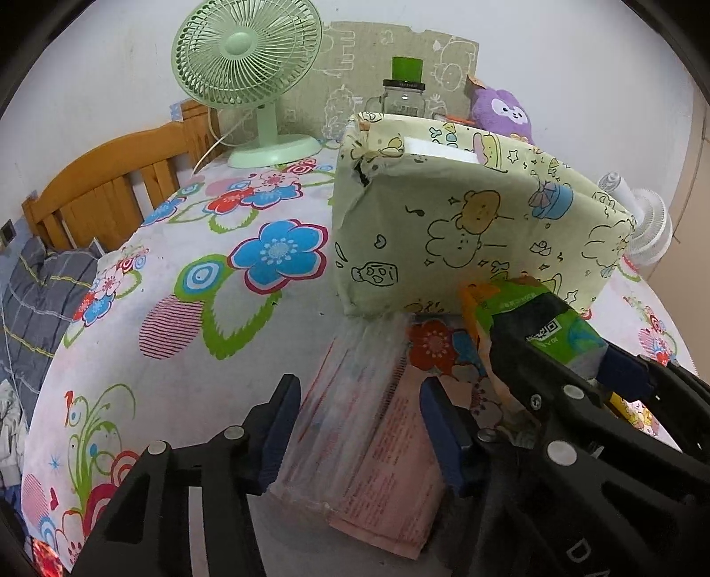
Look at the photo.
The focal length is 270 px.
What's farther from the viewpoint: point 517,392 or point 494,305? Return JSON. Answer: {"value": "point 494,305"}
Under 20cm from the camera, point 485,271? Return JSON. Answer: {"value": true}
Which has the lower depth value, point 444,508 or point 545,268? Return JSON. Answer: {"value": "point 444,508"}
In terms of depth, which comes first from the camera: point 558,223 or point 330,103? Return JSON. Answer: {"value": "point 558,223"}
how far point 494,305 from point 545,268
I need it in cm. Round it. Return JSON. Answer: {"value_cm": 5}
